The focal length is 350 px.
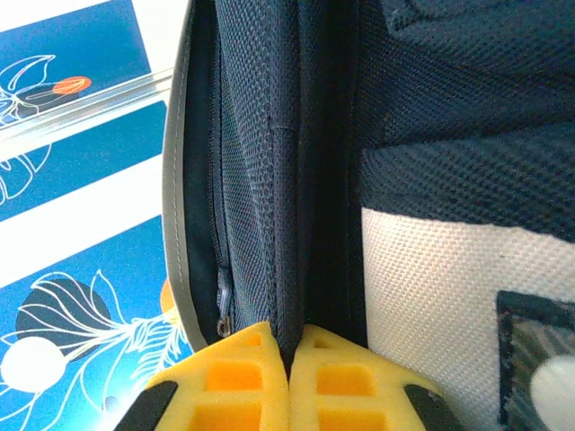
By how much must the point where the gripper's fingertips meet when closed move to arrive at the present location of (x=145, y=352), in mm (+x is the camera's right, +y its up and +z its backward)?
(-283, -240, -607)

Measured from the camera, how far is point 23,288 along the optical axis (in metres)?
0.647

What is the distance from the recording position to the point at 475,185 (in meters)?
0.051

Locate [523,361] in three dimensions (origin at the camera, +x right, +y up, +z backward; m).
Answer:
(0.034, -0.021, -0.050)

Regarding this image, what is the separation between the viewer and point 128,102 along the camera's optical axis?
68.7 cm

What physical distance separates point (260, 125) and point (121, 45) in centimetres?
56.0

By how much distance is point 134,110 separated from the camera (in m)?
0.697

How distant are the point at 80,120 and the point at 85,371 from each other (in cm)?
48.2

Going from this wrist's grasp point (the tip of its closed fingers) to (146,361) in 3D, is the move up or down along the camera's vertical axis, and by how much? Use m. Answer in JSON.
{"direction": "down", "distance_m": 0.258}

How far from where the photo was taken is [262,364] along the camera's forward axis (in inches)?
2.73

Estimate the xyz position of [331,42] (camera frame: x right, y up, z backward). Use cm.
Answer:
(1.0, 3.7, -7.5)

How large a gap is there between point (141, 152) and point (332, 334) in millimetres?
704

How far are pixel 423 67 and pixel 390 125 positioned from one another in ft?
0.038

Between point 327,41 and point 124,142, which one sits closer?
point 327,41

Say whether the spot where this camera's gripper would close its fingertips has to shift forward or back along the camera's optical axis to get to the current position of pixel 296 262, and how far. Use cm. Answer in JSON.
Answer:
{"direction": "back", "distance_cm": 2.0}

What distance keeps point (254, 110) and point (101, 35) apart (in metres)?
0.523

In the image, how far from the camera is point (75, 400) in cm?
67.1

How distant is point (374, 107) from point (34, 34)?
1.682 ft

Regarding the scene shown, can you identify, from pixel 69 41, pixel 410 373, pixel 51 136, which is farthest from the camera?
pixel 51 136

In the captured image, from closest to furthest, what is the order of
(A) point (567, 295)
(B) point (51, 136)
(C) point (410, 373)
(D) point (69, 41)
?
1. (A) point (567, 295)
2. (C) point (410, 373)
3. (D) point (69, 41)
4. (B) point (51, 136)

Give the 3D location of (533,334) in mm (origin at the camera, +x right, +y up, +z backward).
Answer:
(34, -16, -48)

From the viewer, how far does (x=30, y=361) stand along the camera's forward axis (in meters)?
0.651

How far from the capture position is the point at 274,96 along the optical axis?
0.232ft

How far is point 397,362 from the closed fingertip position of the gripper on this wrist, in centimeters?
3.2

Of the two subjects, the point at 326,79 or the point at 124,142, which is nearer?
the point at 326,79

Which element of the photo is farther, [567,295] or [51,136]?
[51,136]

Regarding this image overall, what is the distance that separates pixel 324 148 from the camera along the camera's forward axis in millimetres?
81
